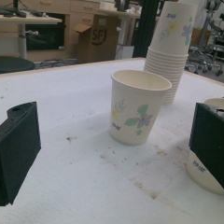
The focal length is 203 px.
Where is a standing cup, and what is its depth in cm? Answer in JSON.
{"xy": [137, 107], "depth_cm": 22.9}
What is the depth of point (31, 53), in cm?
258.3
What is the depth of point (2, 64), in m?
1.130
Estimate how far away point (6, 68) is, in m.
1.089
